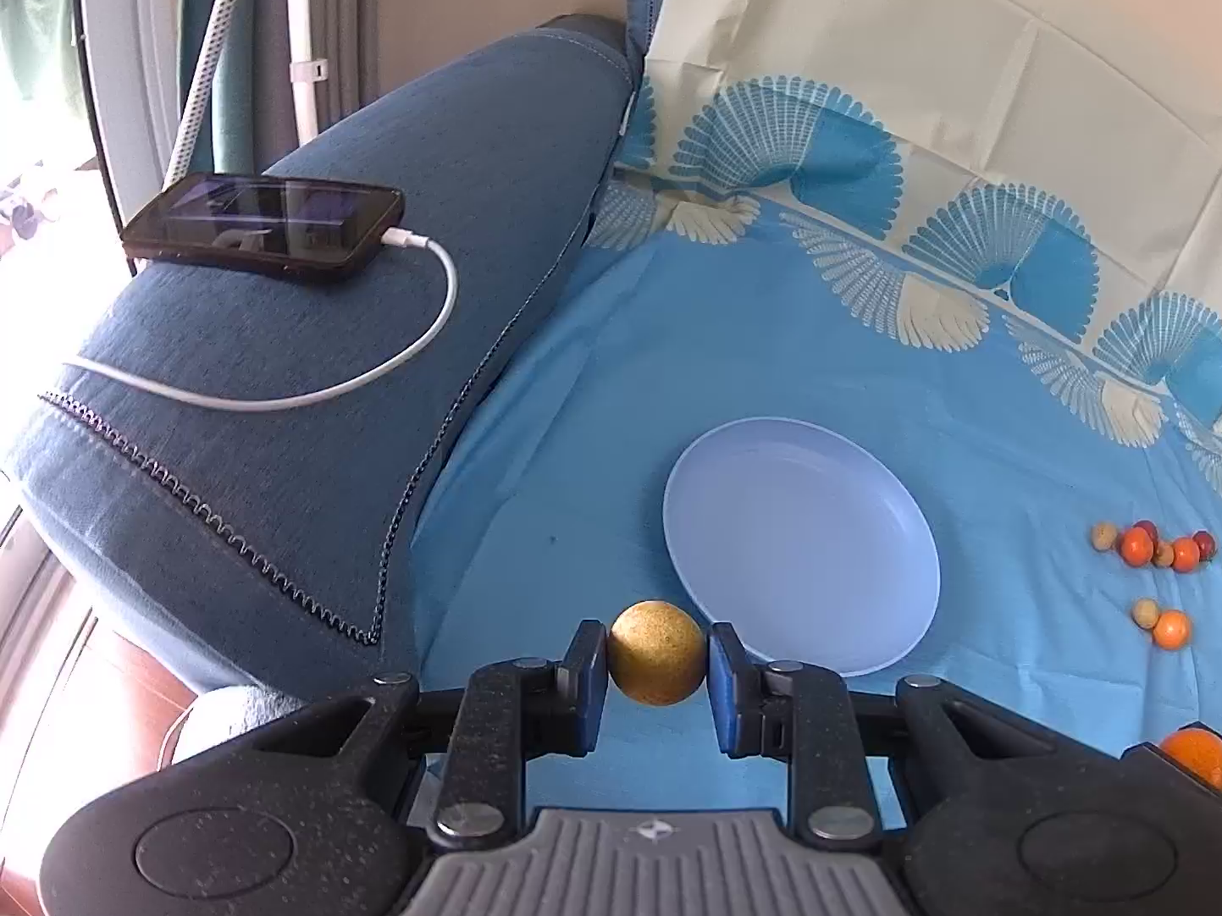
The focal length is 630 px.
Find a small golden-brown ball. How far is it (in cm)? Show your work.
Location: (656, 653)
Edge pixels: (657, 600), (657, 706)
Span in pixels = 706 − 600 = 106 px
Actual span ≈ 2.3 cm
Distance from the camera = focal length × actual span ÷ span in pixels = 630 × 2.3 ÷ 106 = 13.7 cm
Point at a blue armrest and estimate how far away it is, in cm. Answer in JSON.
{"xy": [296, 444], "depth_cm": 23.0}
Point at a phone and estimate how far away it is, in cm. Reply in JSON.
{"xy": [262, 227], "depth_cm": 25.1}
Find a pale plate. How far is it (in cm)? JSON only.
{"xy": [897, 512], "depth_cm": 44.0}
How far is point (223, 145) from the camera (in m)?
0.566
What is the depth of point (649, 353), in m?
0.498
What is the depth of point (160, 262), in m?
0.233
